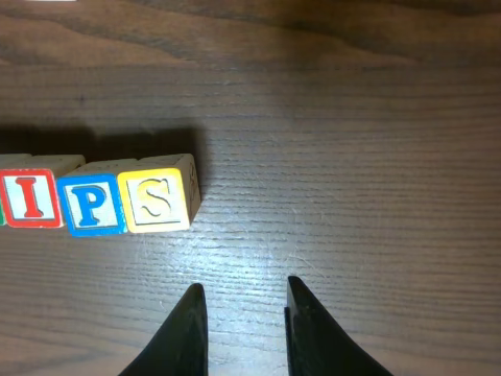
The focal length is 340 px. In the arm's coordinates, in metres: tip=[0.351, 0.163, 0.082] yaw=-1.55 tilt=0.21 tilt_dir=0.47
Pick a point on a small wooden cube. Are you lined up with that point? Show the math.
Small wooden cube: at (159, 186)
Going straight down, the gripper lands at: (251, 210)
Offset right in the image ≈ -0.041 m
Offset up in the image ≈ 0.021 m
Image right, in the arm's axes = (cos(yaw), sin(yaw)) = (cos(-1.55), sin(-1.55)) = (0.021, -1.000)
Image up, in the arm's axes = (-sin(yaw), cos(yaw)) = (1.000, 0.021)
Move = offset right × image right + offset up × image up = -0.041 × (0.021, -1.000) + 0.021 × (1.000, 0.021) = (0.020, 0.041) m
New position = tip + move = (0.351, 0.163) + (0.020, 0.041) = (0.371, 0.204) m
Length of the move = √(0.020² + 0.041²) = 0.046 m
Lined up (within 0.02 m)? 0.046 ≥ 0.02, so no
